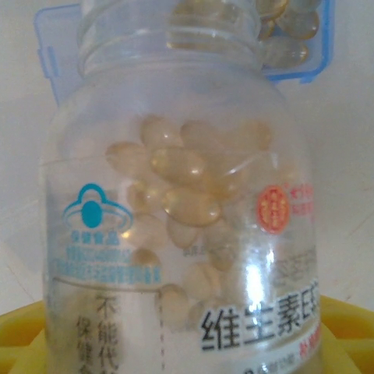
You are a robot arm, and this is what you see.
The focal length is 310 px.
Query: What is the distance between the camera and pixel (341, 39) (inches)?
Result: approximately 3.5 in
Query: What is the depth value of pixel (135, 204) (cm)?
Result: approximately 4.7 cm
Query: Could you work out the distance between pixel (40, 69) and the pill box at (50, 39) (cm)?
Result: approximately 1.9 cm
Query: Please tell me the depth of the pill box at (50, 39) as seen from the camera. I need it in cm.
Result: approximately 14.7 cm
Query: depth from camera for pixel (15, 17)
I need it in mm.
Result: approximately 154 mm
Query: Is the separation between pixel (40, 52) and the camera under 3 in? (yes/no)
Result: no
